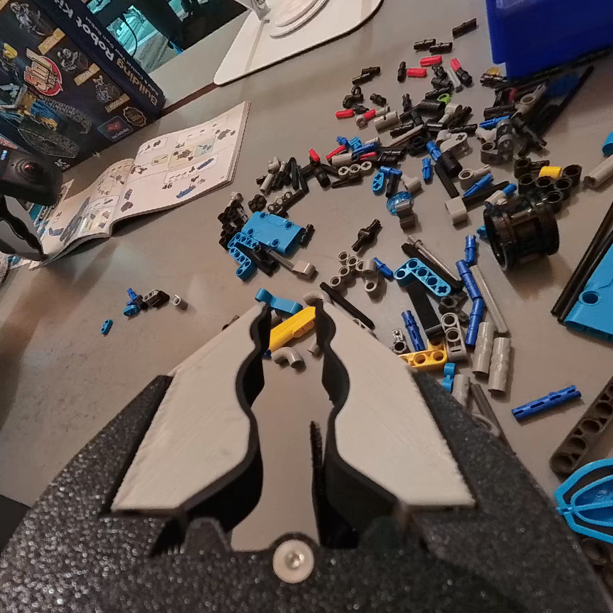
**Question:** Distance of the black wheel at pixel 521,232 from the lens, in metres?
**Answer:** ~0.155 metres

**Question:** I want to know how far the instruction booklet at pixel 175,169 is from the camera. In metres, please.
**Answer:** ~0.401 metres

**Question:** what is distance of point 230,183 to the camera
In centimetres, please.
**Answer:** ~34.2 centimetres

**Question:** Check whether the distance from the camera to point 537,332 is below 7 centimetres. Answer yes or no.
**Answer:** no

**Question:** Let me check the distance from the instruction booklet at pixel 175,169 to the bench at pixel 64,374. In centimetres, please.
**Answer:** ~24.7 centimetres

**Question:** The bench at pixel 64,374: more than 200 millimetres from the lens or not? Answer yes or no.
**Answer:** yes

